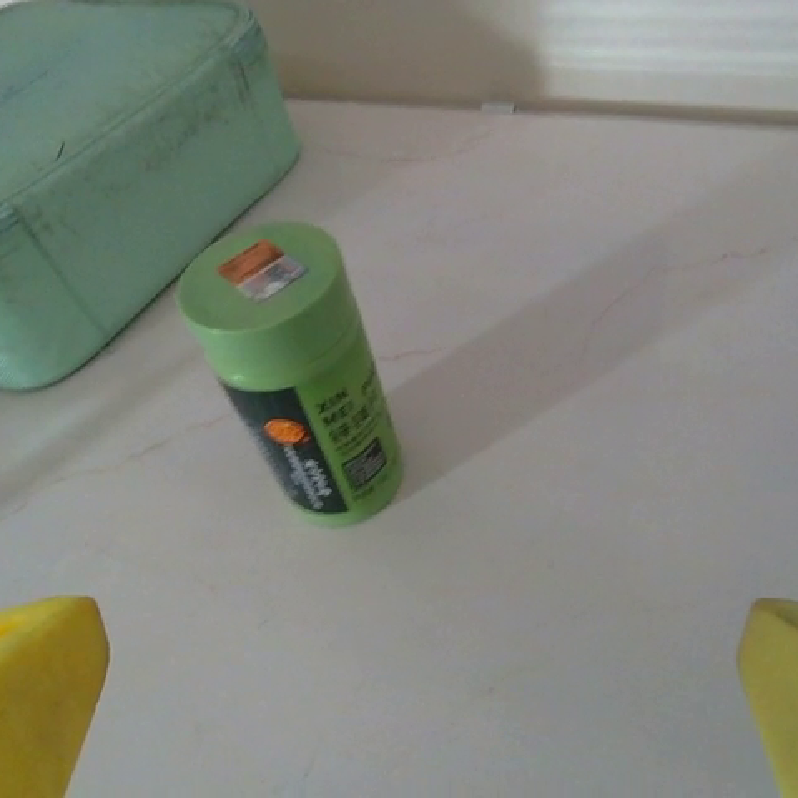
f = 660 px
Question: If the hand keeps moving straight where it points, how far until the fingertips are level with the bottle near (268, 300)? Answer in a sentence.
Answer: For the fingertips to be even with the bottle near (268, 300), the arm must advance 10.5 cm.

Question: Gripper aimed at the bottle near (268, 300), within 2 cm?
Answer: No.

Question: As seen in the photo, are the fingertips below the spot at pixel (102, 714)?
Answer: No.

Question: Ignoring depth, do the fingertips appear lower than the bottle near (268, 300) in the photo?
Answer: Yes.

